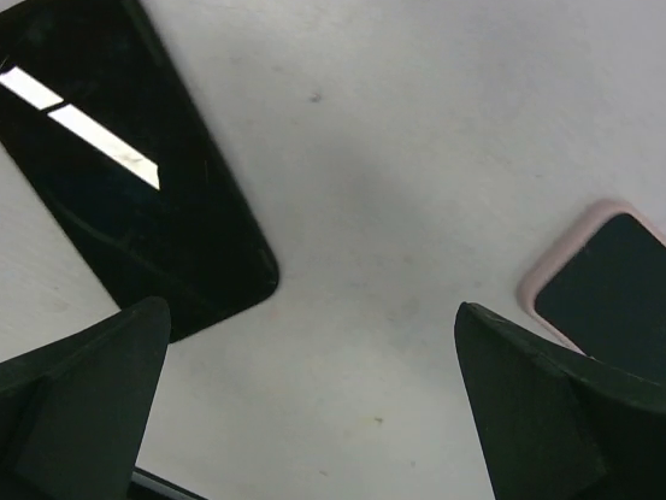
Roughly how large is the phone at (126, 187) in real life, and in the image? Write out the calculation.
Actual span ≈ 15.1 cm
Edge pixels: (26, 0), (202, 328)
Span in the image = √((202 − 26)² + (328 − 0)²) = 372 px
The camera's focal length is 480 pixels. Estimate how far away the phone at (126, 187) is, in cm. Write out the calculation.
Depth = focal length × actual span ÷ span in the image = 480 × 15.1 ÷ 372 = 19.5 cm
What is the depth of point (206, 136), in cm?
20.0
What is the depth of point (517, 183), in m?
0.236
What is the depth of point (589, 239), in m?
0.242
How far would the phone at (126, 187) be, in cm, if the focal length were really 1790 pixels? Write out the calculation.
Depth = focal length × actual span ÷ span in the image = 1790 × 15.1 ÷ 372 = 72.7 cm
